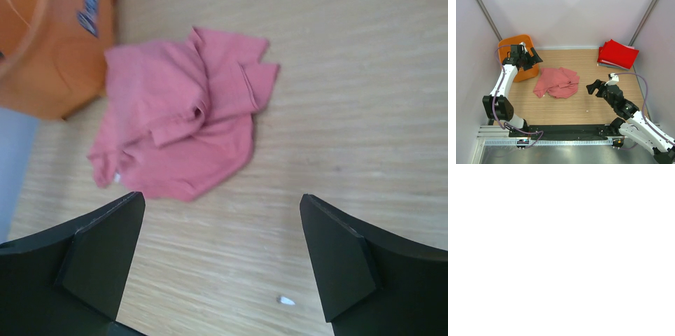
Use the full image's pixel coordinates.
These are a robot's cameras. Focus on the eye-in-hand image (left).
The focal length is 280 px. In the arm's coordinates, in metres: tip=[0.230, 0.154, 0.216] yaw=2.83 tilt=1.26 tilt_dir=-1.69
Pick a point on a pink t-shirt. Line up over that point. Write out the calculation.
Pink t-shirt: at (178, 119)
Spot straight below the gripper: (313, 233)
Gap right in the picture ≈ -0.149 m
Gap up in the picture ≈ 0.154 m
Picture right, in the arm's axes = (cos(yaw), sin(yaw)) = (cos(2.83), sin(2.83)) = (-0.952, 0.307)
Picture up, in the arm's axes = (-sin(yaw), cos(yaw)) = (-0.307, -0.952)
Move = gap right · picture right + gap up · picture up = -0.149 · (-0.952, 0.307) + 0.154 · (-0.307, -0.952) = (0.095, -0.192) m
New position = tip + move = (0.230, 0.154) + (0.095, -0.192) = (0.325, -0.038) m
Distance to move = √(0.095² + (-0.192)²) = 0.214 m
Lined up already (within 0.02 m)? 0.214 ≥ 0.02, so no
